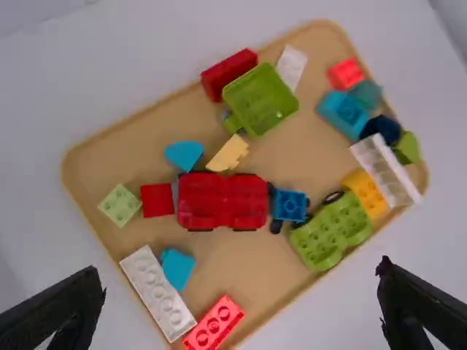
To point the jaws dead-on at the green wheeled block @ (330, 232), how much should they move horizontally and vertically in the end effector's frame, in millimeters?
101 to the right, 123 down

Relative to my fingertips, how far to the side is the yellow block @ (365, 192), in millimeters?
150 to the right

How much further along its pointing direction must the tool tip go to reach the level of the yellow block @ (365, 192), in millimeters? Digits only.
229

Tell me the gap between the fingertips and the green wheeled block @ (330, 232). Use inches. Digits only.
9.8

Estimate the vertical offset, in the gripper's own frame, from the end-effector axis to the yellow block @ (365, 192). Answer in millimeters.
94 down

